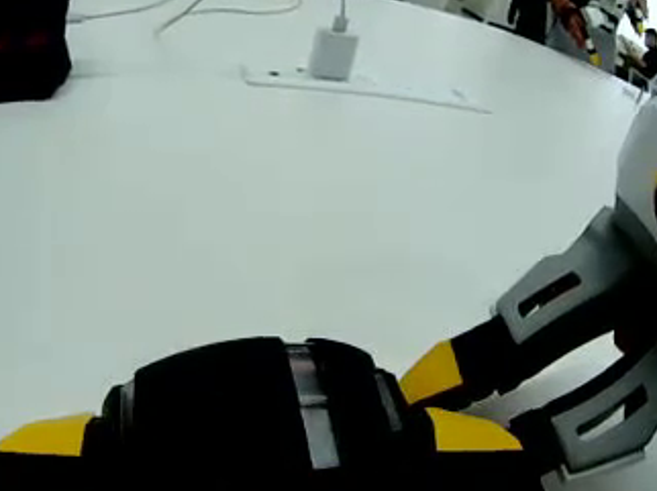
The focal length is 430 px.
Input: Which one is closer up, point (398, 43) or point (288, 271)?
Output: Point (288, 271).
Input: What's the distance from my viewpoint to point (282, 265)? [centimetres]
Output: 23.8 cm.
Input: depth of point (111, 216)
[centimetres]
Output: 23.1 cm.
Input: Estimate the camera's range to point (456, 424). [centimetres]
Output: 9.6 cm.
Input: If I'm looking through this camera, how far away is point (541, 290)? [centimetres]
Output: 15.5 cm.
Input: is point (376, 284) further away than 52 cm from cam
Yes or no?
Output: No.
